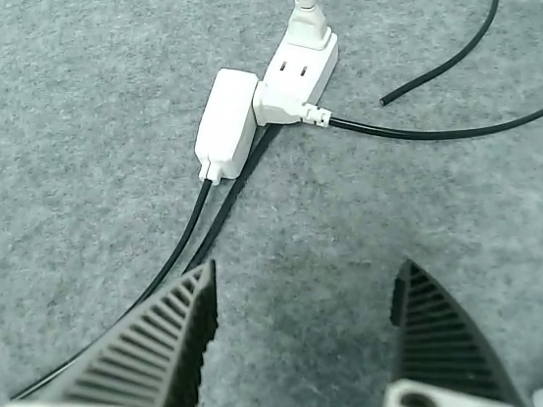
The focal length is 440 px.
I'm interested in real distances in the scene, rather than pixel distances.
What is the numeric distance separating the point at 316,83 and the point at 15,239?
7.04 inches

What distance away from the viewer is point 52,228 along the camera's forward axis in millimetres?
231

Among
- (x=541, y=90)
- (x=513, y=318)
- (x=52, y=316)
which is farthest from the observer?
(x=541, y=90)

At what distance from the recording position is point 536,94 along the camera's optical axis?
23.6cm

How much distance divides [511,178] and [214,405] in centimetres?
17.0

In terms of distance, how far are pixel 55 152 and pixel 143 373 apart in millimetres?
211

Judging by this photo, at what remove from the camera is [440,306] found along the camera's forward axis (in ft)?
0.336

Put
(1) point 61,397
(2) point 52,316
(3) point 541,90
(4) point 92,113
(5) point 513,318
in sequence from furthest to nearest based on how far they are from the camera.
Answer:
(4) point 92,113 > (3) point 541,90 > (2) point 52,316 > (5) point 513,318 > (1) point 61,397

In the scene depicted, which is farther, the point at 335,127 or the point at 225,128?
the point at 335,127

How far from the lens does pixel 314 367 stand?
18.2cm

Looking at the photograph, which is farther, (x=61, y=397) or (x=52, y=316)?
(x=52, y=316)

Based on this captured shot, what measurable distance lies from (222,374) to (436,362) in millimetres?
120

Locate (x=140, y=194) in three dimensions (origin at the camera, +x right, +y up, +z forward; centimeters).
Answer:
(-7.0, 0.5, 23.5)

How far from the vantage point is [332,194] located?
22.1 centimetres

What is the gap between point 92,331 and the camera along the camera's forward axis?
0.200m

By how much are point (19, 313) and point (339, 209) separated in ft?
0.529

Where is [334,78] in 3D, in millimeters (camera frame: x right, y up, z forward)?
(37, 73, 258)

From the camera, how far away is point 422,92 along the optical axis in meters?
0.246

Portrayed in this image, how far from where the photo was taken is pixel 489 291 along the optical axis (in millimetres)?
189

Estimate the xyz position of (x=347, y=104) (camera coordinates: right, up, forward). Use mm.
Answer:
(43, 56, 248)

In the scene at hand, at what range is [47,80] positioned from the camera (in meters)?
0.289

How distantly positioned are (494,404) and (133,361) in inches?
2.55

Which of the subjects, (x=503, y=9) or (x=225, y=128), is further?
(x=503, y=9)
